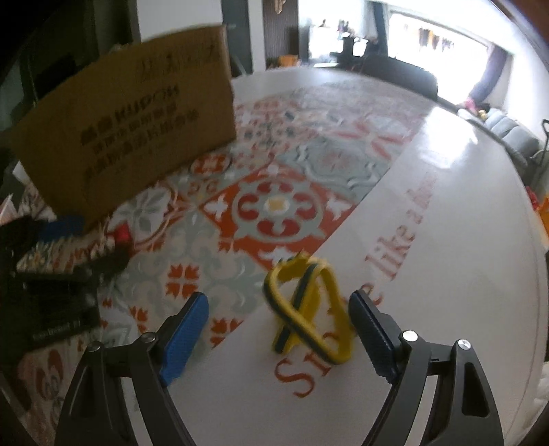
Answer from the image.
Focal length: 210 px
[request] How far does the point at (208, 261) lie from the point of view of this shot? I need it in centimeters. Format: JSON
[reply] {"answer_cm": 14.0}
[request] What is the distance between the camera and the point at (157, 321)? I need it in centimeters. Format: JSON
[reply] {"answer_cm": 11.3}
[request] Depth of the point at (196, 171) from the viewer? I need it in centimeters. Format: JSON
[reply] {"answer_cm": 20.7}
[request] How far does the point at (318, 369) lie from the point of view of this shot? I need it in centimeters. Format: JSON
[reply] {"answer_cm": 9.7}
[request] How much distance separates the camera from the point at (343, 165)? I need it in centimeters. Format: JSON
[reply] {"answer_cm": 20.4}
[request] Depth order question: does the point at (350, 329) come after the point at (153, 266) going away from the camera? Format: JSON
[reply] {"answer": false}
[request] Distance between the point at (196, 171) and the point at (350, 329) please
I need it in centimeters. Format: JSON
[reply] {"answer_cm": 20.3}
